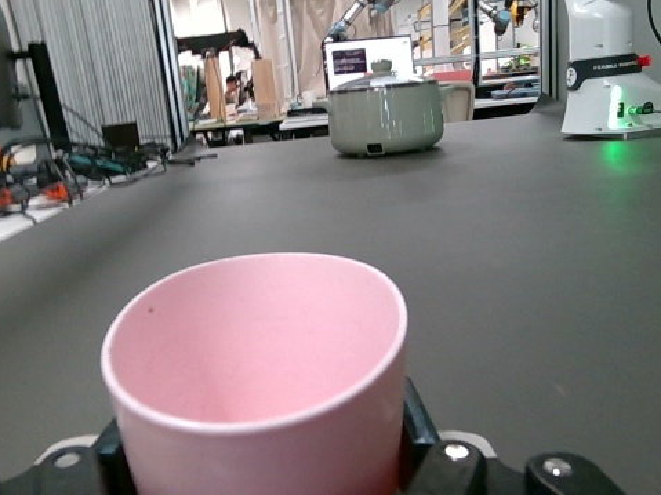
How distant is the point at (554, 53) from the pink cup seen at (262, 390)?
170.4 cm.
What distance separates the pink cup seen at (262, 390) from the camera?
15.6 cm.
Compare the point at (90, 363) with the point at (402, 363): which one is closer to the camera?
The point at (402, 363).
